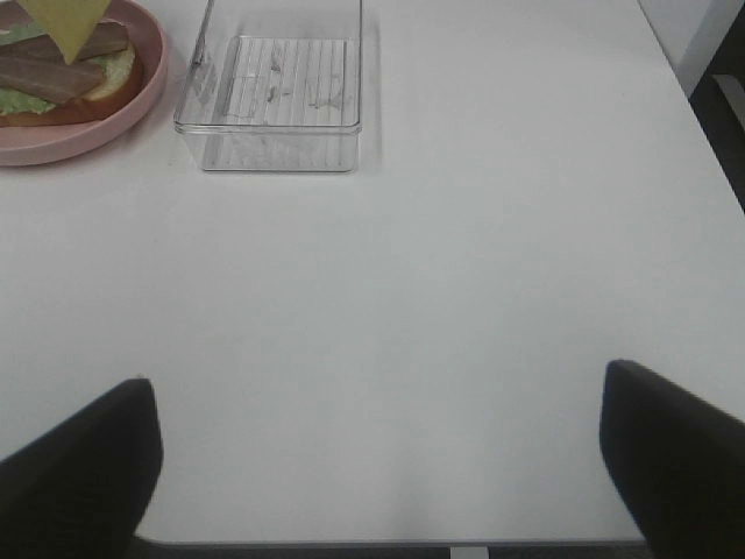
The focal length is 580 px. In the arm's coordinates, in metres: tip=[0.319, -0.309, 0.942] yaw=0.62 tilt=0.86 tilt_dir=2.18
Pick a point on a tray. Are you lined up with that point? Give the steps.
Tray: at (274, 87)
Where the gripper would land if lowered vertically: (356, 513)
Offset right in the image ≈ -0.073 m
Offset up in the image ≈ 0.341 m
Image right, in the arm's axes = (cos(yaw), sin(yaw)) = (cos(0.62), sin(0.62)) = (0.814, 0.581)
Image up, in the arm's axes = (-sin(yaw), cos(yaw)) = (-0.581, 0.814)
Move = offset right * image right + offset up * image up = -0.073 * (0.814, 0.581) + 0.341 * (-0.581, 0.814) = (-0.258, 0.235) m
Goal = tip + move = (0.319, -0.309) + (-0.258, 0.235) = (0.061, -0.074) m
Length of the move = sqrt((-0.258)^2 + 0.235^2) = 0.349 m
Lined up (within 0.02 m)? 0.349 >= 0.02, so no
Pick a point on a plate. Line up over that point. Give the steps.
Plate: at (105, 128)
Where the gripper would land if lowered vertically: (356, 513)
Offset right in the image ≈ -0.192 m
Offset up in the image ≈ 0.268 m
Image right, in the arm's axes = (cos(yaw), sin(yaw)) = (cos(0.62), sin(0.62)) = (0.814, 0.581)
Image up, in the arm's axes = (-sin(yaw), cos(yaw)) = (-0.581, 0.814)
Move = offset right * image right + offset up * image up = -0.192 * (0.814, 0.581) + 0.268 * (-0.581, 0.814) = (-0.312, 0.107) m
Goal = tip + move = (0.319, -0.309) + (-0.312, 0.107) = (0.007, -0.202) m
Length of the move = sqrt((-0.312)^2 + 0.107^2) = 0.330 m
Lined up to begin with (within 0.02 m)? 0.330 >= 0.02, so no
